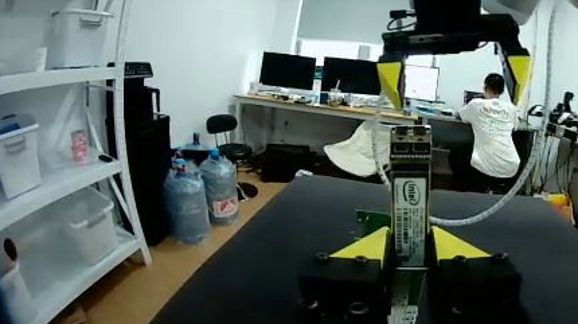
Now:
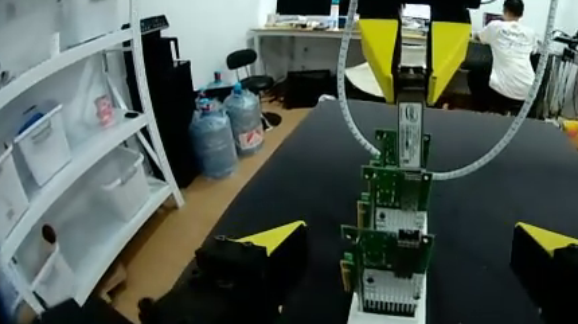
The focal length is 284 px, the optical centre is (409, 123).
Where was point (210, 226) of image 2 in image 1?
[175, 288]
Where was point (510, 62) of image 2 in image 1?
[491, 140]
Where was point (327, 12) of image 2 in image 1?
[309, 87]
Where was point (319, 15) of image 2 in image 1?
[301, 89]
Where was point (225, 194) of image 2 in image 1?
[195, 260]
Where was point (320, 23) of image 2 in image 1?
[302, 97]
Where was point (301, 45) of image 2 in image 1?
[282, 117]
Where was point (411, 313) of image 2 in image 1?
out of view
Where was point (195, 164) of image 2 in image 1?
[166, 224]
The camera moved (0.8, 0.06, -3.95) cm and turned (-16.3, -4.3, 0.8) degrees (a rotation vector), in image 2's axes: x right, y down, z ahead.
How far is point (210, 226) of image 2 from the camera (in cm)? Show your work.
In image 1: (175, 288)
Lens distortion: too large to triangulate
Depth by eye: about 111.2 cm
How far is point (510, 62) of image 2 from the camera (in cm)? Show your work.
In image 1: (491, 140)
Lens distortion: too large to triangulate
Depth by eye: about 200.9 cm
